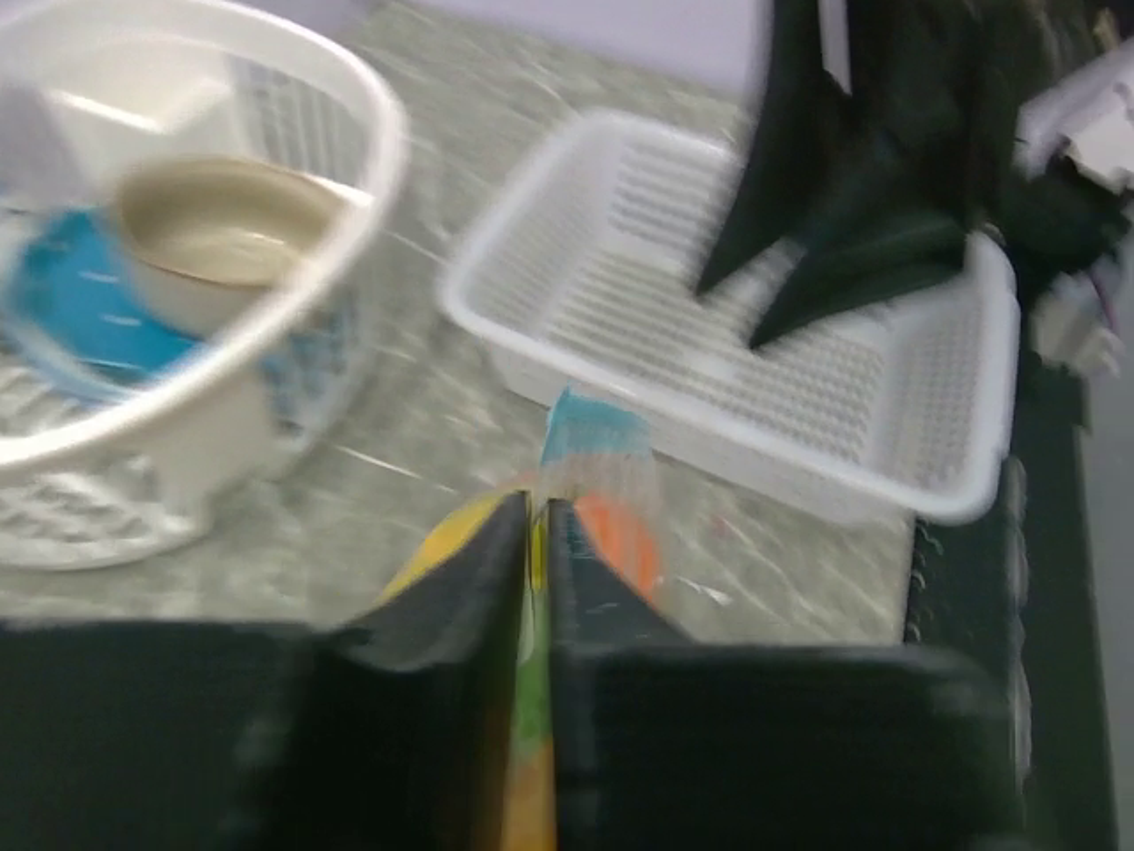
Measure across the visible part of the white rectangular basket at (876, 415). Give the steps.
True size ≈ 35.7 cm
Opposite edges: (474, 227), (1011, 414)
Apparent size = sqrt((1011 - 474)^2 + (414 - 227)^2) = 569 px
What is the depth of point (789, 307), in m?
0.243
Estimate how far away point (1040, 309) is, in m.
0.586
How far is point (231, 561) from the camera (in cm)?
43.2
